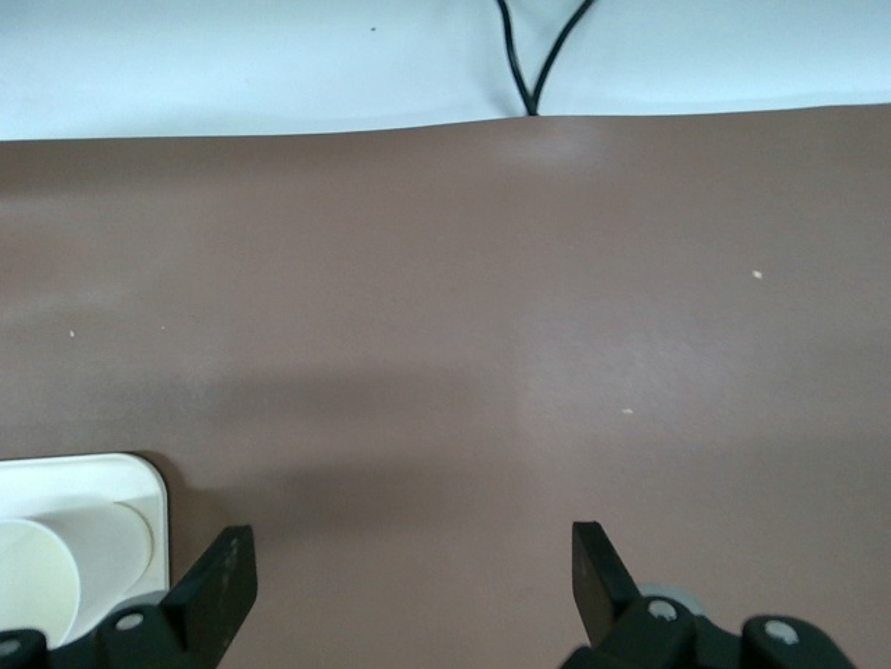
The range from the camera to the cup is 27.6 centimeters.
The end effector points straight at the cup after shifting 18.2 centimeters to the left and 6.9 centimeters down.
